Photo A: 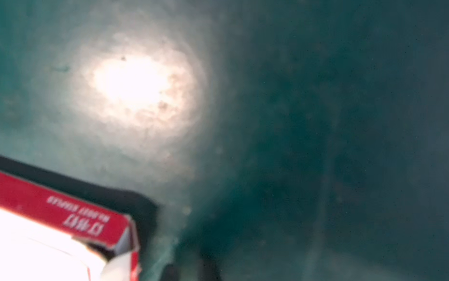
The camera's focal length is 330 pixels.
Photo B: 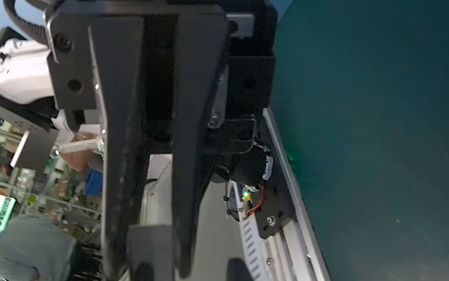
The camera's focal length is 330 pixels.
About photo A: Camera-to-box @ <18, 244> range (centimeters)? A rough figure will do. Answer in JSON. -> {"value_cm": 9}
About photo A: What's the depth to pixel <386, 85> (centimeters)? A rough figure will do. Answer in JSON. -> {"value_cm": 6}
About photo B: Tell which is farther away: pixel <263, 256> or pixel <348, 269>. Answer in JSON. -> {"value": "pixel <263, 256>"}
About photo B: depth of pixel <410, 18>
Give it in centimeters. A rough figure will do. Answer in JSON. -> {"value_cm": 40}
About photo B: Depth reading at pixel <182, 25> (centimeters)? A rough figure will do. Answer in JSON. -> {"value_cm": 11}
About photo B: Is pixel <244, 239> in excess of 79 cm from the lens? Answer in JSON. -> {"value": false}
